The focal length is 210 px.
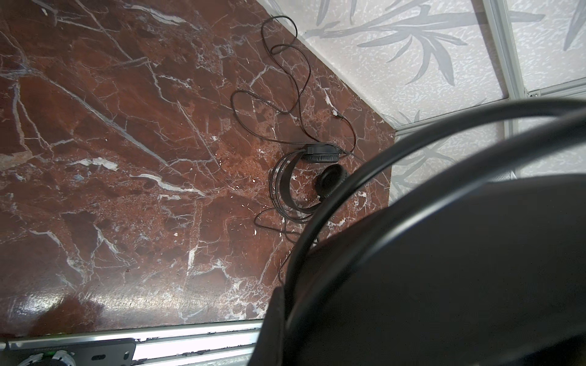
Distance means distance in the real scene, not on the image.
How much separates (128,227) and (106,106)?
19.1 cm

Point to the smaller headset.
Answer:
(330, 179)

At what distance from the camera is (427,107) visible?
0.814 metres

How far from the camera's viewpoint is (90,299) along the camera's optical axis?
0.315 m

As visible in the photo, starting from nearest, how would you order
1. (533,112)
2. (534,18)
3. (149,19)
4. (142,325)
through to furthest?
(533,112)
(142,325)
(149,19)
(534,18)

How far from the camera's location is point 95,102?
33.0 cm

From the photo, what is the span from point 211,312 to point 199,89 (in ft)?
1.417

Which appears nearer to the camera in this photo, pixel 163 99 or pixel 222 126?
pixel 163 99

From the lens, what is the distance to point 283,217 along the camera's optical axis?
540mm

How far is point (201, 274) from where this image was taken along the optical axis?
0.413 metres

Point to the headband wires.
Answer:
(412, 142)

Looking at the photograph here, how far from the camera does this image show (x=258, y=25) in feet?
1.709

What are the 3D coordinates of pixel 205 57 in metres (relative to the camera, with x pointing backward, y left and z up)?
(-0.437, 0.184, 0.249)

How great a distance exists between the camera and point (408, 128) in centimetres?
93.4

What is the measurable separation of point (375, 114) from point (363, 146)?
0.162m

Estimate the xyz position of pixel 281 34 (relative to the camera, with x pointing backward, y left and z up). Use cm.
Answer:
(-56.5, 2.7, 38.0)

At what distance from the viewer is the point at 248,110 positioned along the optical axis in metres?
0.493

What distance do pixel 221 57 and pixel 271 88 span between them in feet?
0.446

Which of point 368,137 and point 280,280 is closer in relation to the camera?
point 280,280
